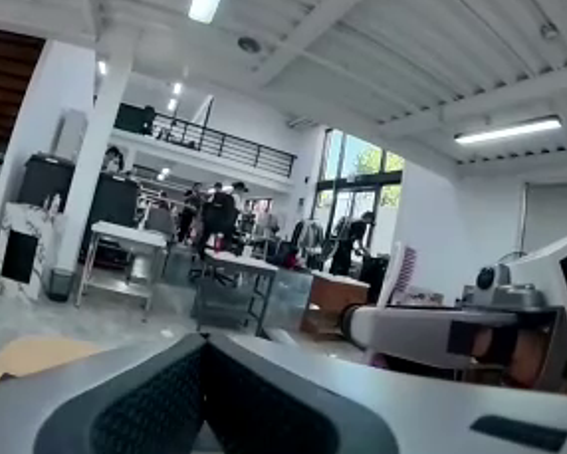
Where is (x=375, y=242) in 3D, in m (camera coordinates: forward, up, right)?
(6.464, -0.345, 1.926)

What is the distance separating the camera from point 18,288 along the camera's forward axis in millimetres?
1902

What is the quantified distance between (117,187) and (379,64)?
9.864 feet

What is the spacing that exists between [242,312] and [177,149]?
320.9 centimetres

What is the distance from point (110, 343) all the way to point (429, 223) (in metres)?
5.201

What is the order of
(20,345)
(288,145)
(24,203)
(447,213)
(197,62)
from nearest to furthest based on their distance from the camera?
(20,345) < (24,203) < (197,62) < (447,213) < (288,145)

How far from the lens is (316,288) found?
384.0 centimetres

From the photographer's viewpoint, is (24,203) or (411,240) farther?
(411,240)

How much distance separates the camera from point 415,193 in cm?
560.0

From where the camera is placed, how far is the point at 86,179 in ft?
8.123

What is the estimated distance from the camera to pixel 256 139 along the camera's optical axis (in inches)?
223.32

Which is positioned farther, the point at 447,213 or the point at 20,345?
the point at 447,213

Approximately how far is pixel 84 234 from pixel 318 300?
283.1cm

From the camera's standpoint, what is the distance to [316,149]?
6171 millimetres

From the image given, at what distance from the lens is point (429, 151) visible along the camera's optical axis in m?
4.546

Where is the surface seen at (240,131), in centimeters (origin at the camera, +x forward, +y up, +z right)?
(549.5, 181.3, -76.7)

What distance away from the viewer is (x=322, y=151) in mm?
6208

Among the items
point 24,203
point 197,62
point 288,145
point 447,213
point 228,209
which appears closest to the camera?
point 24,203

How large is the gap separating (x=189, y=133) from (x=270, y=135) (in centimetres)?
161.9

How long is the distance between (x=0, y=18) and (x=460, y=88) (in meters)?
4.962

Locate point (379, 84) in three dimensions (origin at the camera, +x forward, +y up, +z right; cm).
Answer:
(312.1, 151.5, 111.3)

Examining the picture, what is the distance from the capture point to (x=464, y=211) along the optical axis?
15.891 ft

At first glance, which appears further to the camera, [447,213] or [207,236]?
[447,213]
